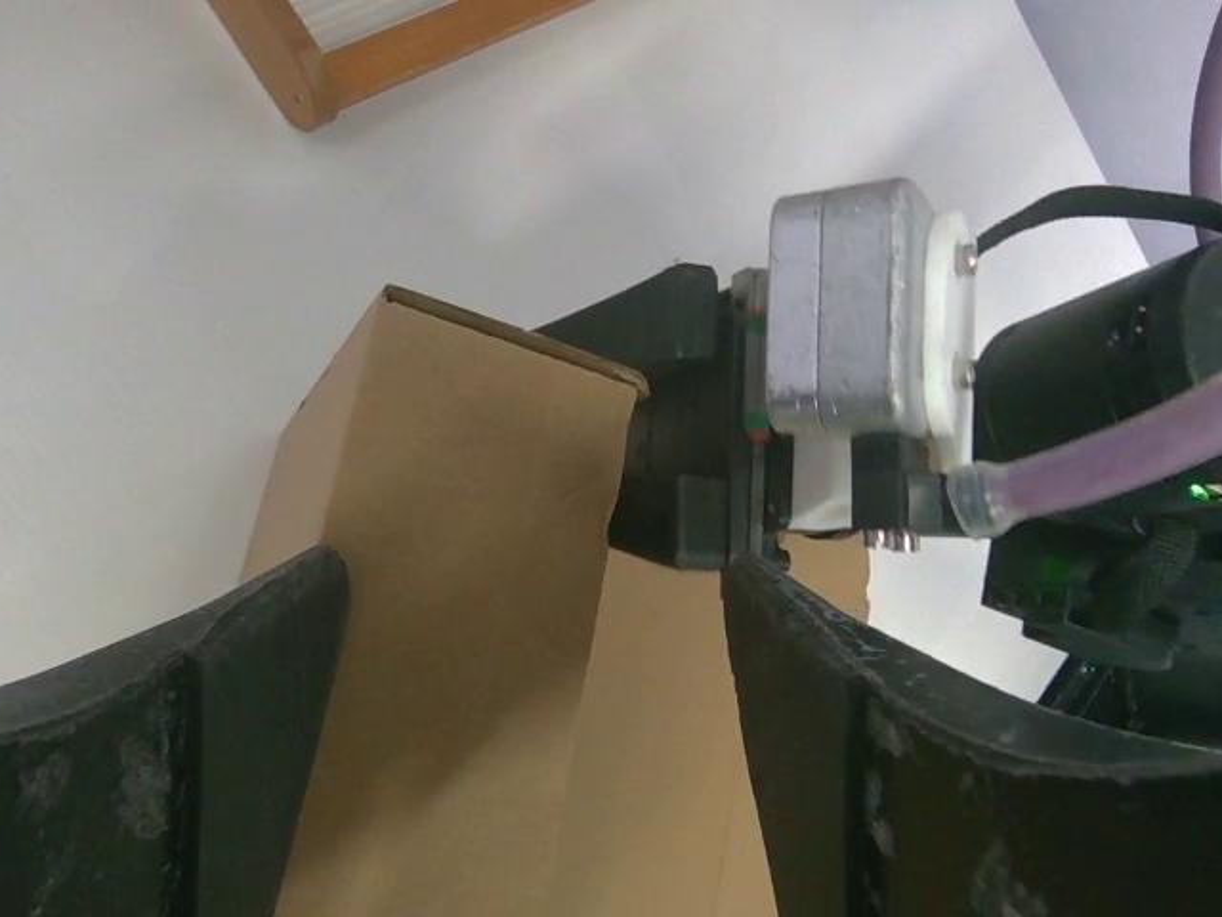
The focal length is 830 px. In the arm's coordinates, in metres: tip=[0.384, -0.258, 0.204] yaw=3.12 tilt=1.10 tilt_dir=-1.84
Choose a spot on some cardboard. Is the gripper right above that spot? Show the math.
Cardboard: pixel (527, 788)
Where the gripper would land: (495, 563)
Error right in the image ~ 0.009 m
Error up in the image ~ -0.045 m
Image right, in the arm's axes = (cos(yaw), sin(yaw)) = (cos(3.12), sin(3.12)) = (-1.000, 0.022)
Image up, in the arm's axes = (-sin(yaw), cos(yaw)) = (-0.022, -1.000)
Move = error right * image right + error up * image up = 0.009 * (-1.000, 0.022) + (-0.045) * (-0.022, -1.000) = (-0.008, 0.045) m
Target = tip + move = (0.384, -0.258) + (-0.008, 0.045) = (0.376, -0.213) m
Length of the move = sqrt((-0.008)**2 + 0.045**2) = 0.046 m
Lined up (within 0.02 m)? 0.046 >= 0.02, so no
